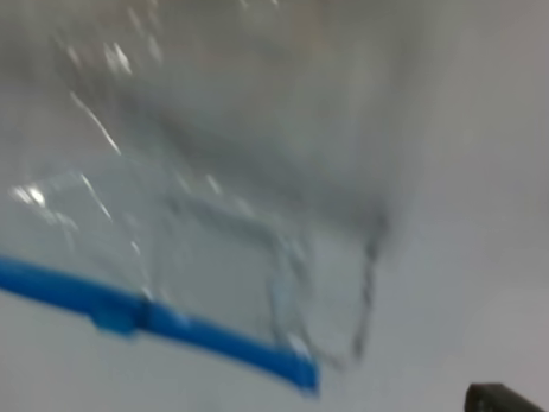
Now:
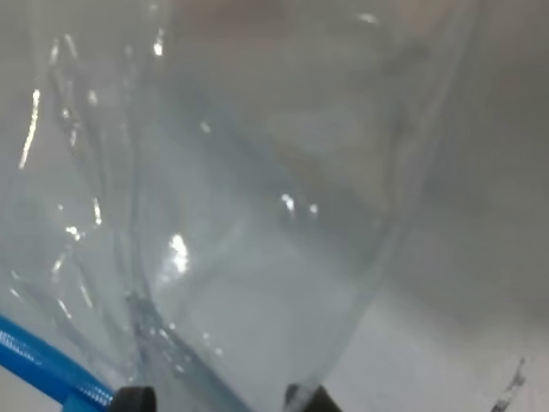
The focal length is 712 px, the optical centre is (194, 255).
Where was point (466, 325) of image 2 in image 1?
[343, 190]
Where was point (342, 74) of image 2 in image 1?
[236, 27]
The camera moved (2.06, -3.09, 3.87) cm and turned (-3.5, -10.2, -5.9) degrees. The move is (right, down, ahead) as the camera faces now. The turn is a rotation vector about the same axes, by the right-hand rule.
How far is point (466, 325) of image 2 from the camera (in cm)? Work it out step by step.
Match in image 1: (343, 190)
Lens distortion: small
Without the rotation = (343, 190) rotated by (3.5, 10.2, 5.9) degrees = (492, 164)
Parallax in y = 164 - 325 = -161 px
Pixels from centre = 164 - 255 = -91 px
Depth = (focal length * move down - pixels from centre * move ahead) / parallax = (712 * (-3.09) - (-91) * 3.87) / (-161) = (-2200.08 - (-352.17)) / (-161) = -1847.91 / (-161) = 11.5 cm
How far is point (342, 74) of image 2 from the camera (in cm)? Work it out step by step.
Match in image 1: (236, 27)
Lens distortion: small
Without the rotation = (236, 27) rotated by (3.5, 10.2, 5.9) degrees = (395, -17)
Parallax in y = -17 - 74 = -91 px
Pixels from centre = -17 - 255 = -272 px
Depth = (focal length * move down - pixels from centre * move ahead) / parallax = (712 * (-3.09) - (-272) * 3.87) / (-91) = (-2200.08 - (-1052.64)) / (-91) = -1147.44 / (-91) = 12.6 cm
